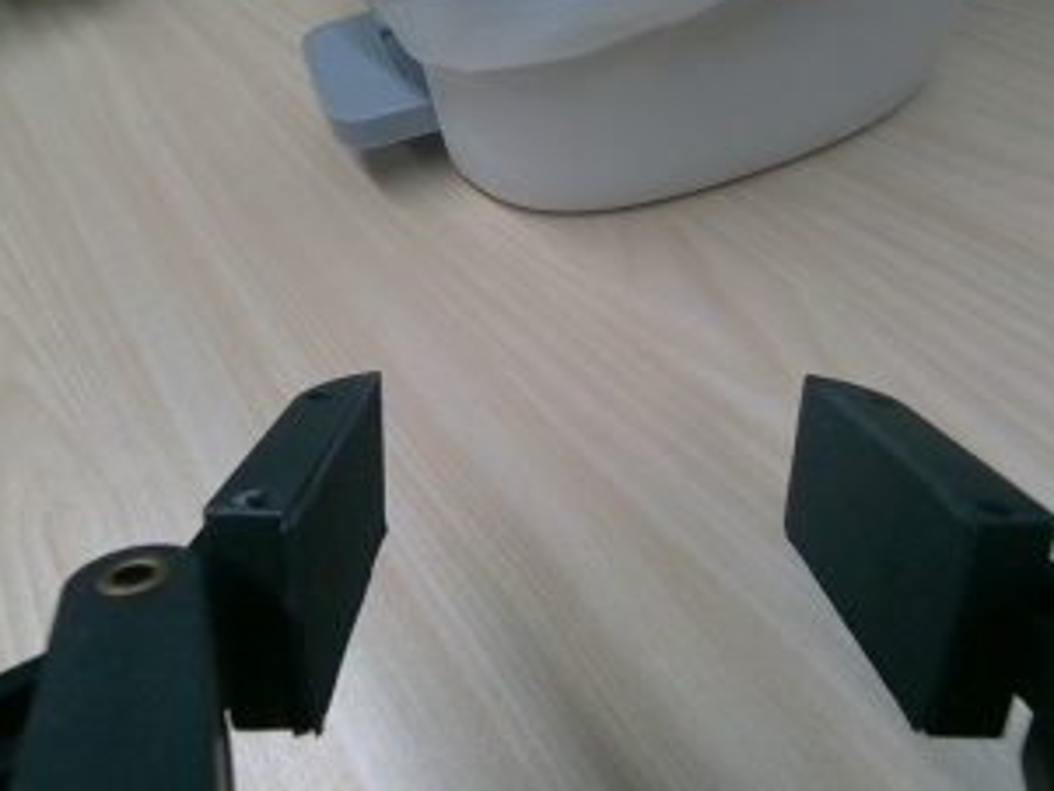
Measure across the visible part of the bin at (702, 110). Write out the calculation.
Real span ~ 19.6 cm
Edges: (313, 82), (922, 82)
Span in the image = 922 - 313 = 609 px
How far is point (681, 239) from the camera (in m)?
0.228
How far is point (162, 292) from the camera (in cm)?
24.0
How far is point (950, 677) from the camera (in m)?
0.073
